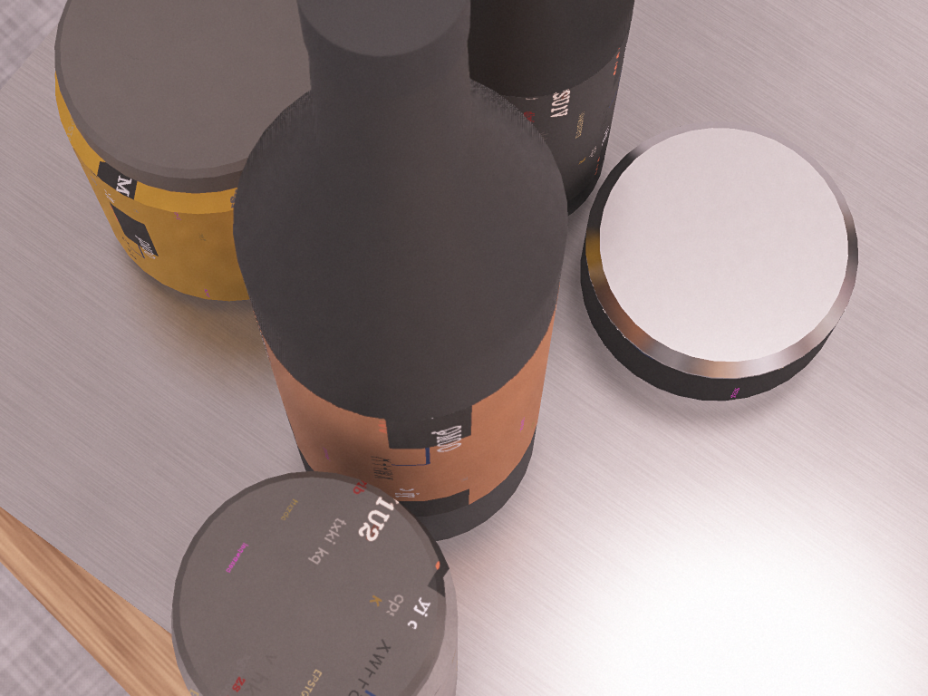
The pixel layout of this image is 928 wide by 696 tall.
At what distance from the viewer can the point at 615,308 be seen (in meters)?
0.59

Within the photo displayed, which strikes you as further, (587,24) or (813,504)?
(813,504)

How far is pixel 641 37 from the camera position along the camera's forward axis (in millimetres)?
653

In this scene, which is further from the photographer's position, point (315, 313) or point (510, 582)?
point (510, 582)

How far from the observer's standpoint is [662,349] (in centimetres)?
58.5

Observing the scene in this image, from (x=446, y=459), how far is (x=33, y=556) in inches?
6.62

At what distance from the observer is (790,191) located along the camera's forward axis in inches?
23.60

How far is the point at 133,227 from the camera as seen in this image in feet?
1.88

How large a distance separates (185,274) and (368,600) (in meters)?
0.18

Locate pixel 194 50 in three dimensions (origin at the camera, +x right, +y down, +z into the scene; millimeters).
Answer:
(-75, -83, 537)

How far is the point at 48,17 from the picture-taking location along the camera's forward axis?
4.513 ft

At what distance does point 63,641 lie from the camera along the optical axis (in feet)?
4.09

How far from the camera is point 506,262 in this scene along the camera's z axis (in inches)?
16.17

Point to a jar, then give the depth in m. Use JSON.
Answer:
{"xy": [176, 120], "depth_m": 0.530}

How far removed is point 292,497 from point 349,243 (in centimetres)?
9.3

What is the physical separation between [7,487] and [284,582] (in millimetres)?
180

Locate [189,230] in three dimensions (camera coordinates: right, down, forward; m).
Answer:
(-0.080, -0.034, 0.558)

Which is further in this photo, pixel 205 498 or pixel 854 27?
pixel 854 27

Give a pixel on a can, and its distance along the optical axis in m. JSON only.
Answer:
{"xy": [718, 260], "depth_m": 0.593}
